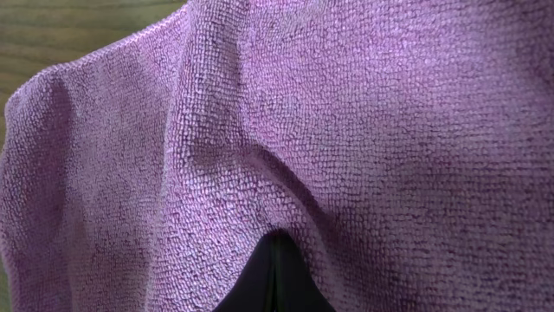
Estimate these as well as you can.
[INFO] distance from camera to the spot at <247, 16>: 10.5 cm
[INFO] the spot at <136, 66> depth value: 12.9 cm
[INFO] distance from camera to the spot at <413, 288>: 7.3 cm
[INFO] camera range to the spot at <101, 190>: 12.7 cm
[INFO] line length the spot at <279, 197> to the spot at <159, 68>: 8.2 cm
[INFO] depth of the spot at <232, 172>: 9.1 cm
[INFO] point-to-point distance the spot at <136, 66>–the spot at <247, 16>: 6.0 cm
